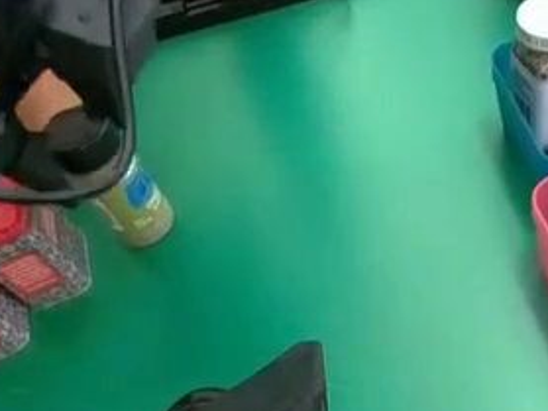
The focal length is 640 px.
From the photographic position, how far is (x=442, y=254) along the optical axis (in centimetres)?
43.6

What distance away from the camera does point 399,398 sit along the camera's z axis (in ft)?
1.25

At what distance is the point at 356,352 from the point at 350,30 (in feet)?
1.10

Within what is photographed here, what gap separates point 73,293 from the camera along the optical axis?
0.51 m

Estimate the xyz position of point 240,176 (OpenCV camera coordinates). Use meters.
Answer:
(-0.024, -0.023, 0.540)

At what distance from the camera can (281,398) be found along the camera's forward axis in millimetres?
83

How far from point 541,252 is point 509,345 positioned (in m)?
0.06

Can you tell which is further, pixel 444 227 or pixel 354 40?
pixel 354 40

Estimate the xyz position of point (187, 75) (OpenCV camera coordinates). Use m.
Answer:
(-0.076, -0.119, 0.639)

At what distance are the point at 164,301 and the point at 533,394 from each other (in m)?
0.27

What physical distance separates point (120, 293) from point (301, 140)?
0.18m

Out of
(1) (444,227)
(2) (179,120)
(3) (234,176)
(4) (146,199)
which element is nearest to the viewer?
(1) (444,227)

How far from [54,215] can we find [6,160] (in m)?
0.14

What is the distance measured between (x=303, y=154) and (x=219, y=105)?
10.8cm

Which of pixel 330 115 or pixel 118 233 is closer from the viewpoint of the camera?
pixel 118 233

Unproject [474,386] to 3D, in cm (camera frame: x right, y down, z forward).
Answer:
(12.2, 11.1, 37.0)

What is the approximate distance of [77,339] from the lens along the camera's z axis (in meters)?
0.48

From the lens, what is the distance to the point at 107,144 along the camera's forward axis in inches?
17.65

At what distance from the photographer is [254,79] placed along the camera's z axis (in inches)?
24.04

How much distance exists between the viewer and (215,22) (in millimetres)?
678

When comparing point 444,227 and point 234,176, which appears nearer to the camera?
point 444,227

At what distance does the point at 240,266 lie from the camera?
0.48 meters

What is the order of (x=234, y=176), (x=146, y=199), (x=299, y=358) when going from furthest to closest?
(x=234, y=176) > (x=146, y=199) > (x=299, y=358)
